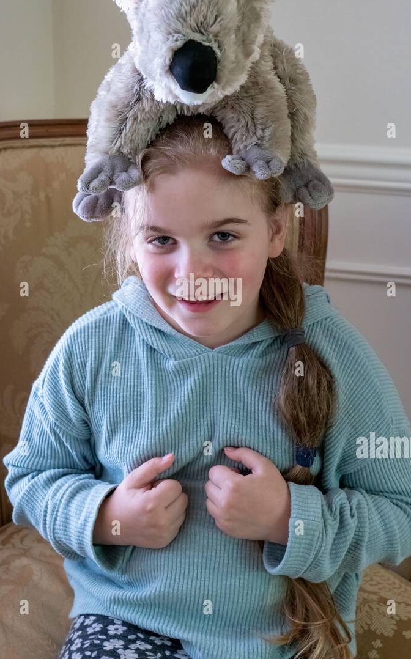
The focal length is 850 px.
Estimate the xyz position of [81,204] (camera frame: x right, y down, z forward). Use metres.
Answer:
(-0.16, -0.16, 1.06)

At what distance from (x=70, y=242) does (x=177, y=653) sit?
2.39ft

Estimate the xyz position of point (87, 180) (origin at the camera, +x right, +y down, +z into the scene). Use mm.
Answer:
(-140, -177, 1006)

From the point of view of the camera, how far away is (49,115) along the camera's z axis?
1.86 m

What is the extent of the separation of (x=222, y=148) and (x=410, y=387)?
1.06 meters

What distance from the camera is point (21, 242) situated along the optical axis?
1.47 meters

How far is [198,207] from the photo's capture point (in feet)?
3.29

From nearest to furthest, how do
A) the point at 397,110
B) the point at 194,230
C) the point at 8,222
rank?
the point at 194,230, the point at 8,222, the point at 397,110

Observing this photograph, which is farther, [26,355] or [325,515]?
[26,355]

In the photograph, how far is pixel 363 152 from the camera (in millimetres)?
1757

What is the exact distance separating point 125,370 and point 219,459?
0.18m

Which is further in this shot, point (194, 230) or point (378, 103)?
point (378, 103)

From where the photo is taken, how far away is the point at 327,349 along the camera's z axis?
3.82 ft

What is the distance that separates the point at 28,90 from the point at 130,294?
78 centimetres

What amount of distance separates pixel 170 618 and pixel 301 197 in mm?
572

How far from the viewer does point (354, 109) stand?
1.75 m

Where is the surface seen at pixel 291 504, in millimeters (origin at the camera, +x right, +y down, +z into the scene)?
(108, 220, 1071)

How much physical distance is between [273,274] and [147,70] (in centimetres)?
35

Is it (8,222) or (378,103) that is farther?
(378,103)

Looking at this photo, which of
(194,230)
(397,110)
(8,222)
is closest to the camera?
(194,230)

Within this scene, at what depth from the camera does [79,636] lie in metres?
1.14

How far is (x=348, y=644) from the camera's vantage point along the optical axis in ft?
3.75

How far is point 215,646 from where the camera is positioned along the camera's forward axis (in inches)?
42.9
